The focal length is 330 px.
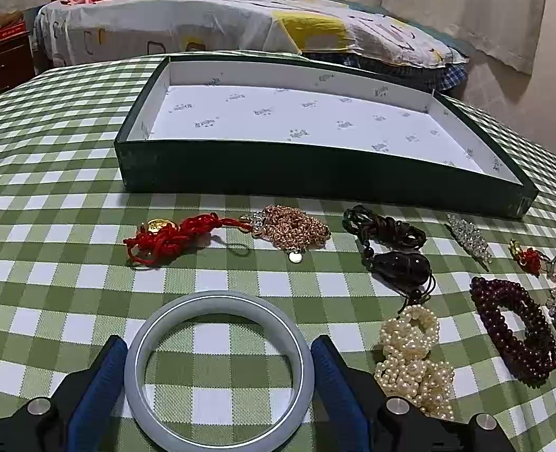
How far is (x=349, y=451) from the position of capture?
6.8 cm

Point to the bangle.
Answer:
(219, 377)

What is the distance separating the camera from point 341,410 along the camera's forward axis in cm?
8.0

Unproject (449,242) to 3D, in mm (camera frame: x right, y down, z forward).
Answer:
(114, 8, 195)

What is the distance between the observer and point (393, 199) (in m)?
0.210

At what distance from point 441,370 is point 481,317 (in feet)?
0.194

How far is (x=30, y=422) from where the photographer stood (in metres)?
0.050

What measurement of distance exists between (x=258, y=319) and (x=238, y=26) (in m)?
0.625

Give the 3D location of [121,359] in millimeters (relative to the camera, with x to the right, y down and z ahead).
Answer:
(-54, 46, 98)

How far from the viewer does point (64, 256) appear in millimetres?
139

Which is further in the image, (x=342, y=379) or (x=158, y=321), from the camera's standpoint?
(x=158, y=321)

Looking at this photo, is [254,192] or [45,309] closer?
[45,309]

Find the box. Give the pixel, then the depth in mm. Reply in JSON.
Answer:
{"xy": [326, 172], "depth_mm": 189}

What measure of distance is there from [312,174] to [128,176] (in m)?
0.106

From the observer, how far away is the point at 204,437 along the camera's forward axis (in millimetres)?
93

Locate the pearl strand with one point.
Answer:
(414,363)

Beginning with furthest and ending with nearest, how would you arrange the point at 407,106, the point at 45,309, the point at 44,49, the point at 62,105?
the point at 44,49
the point at 407,106
the point at 62,105
the point at 45,309

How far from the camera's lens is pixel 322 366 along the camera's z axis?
0.101 m

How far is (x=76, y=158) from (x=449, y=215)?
276mm

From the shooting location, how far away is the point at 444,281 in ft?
0.554
